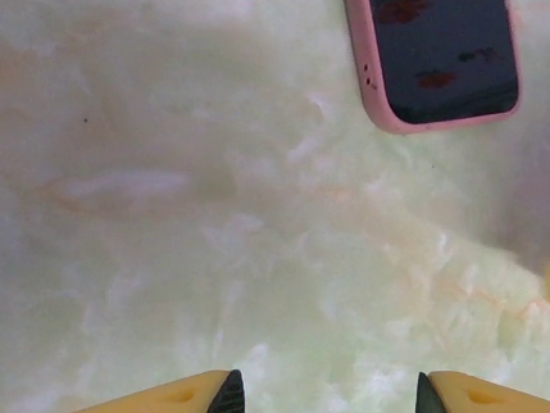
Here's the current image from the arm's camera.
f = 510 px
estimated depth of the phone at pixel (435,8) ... 6.9 inches.
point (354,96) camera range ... 6.7 inches.
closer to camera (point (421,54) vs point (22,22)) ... Point (22,22).
